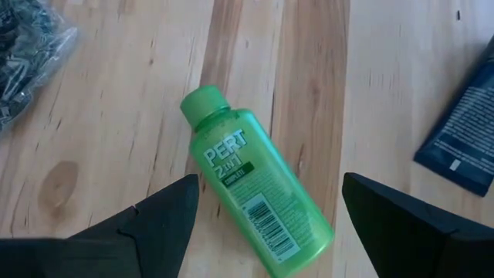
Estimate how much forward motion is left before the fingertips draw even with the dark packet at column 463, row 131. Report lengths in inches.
The approach-axis offset between the TCP and the dark packet at column 463, row 131 is 1.5 in.
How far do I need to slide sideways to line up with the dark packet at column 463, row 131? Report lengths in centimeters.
Measured sideways from the fingers, the position of the dark packet at column 463, row 131 is 10.9 cm to the right.
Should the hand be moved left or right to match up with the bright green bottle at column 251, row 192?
Measured against the claw, the bright green bottle at column 251, row 192 lies left.
